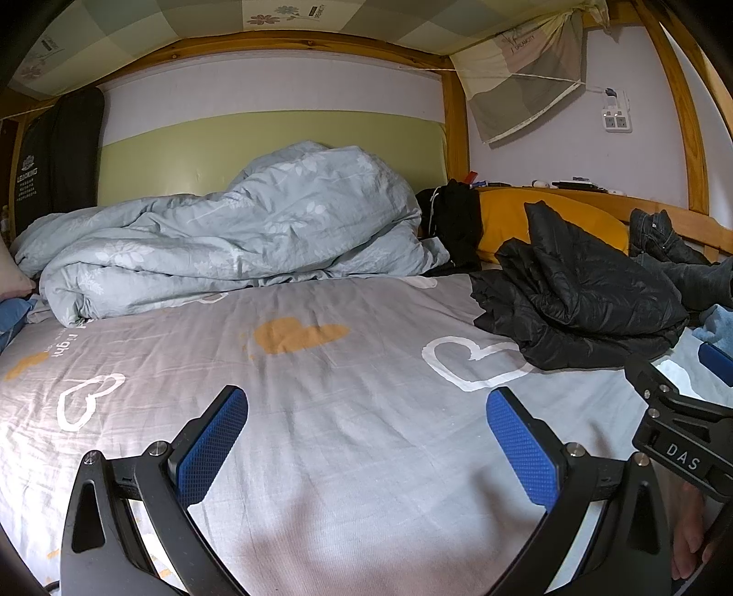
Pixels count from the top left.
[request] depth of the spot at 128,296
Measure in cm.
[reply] 44 cm
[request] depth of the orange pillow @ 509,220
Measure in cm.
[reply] 70 cm
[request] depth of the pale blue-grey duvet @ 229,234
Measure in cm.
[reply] 58 cm
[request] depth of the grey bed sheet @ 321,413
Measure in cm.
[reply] 23 cm
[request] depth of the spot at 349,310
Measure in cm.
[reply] 46 cm
